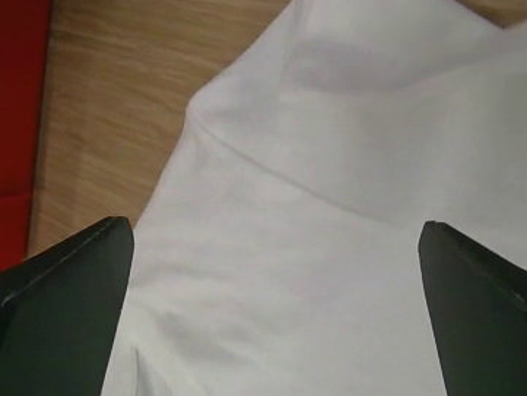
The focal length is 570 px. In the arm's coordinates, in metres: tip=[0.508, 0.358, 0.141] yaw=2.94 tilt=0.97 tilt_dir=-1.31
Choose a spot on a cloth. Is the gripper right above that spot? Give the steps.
Cloth: at (275, 382)
Spot straight below the gripper: (416, 192)
Gap right in the picture ≈ -0.074 m
Gap up in the picture ≈ -0.102 m
Picture right, in the arm's axes = (cos(yaw), sin(yaw)) = (cos(2.94), sin(2.94)) = (-0.980, 0.200)
Picture up, in the arm's axes = (-sin(yaw), cos(yaw)) = (-0.200, -0.980)
Move = gap right × picture right + gap up × picture up = -0.074 × (-0.980, 0.200) + (-0.102) × (-0.200, -0.980) = (0.093, 0.085) m
Goal = tip + move = (0.508, 0.358) + (0.093, 0.085) = (0.601, 0.443) m
Distance to move = √(0.093² + 0.085²) = 0.126 m
Lined up (within 0.02 m)? 0.126 ≥ 0.02, so no
